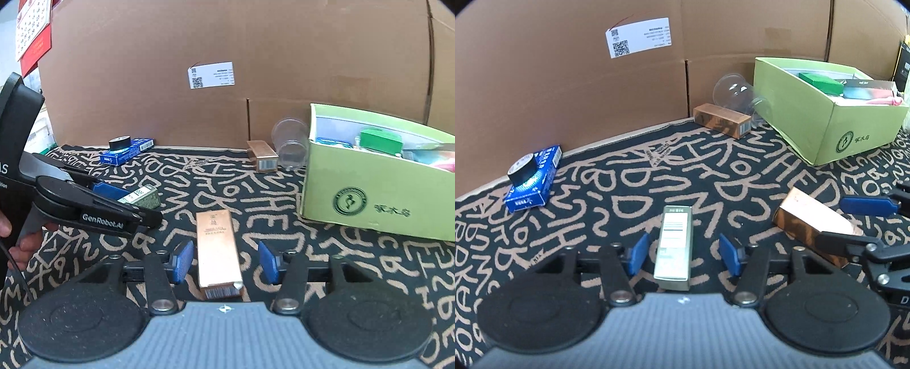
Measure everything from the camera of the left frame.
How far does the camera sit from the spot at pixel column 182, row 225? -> Depth: 222 mm.
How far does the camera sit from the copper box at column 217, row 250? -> Depth: 158 mm.
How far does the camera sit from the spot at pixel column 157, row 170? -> Depth: 328 mm.
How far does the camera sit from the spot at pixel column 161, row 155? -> Depth: 382 mm.
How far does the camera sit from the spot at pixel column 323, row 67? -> Depth: 258 mm.
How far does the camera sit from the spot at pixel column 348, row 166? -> Depth: 162 mm.
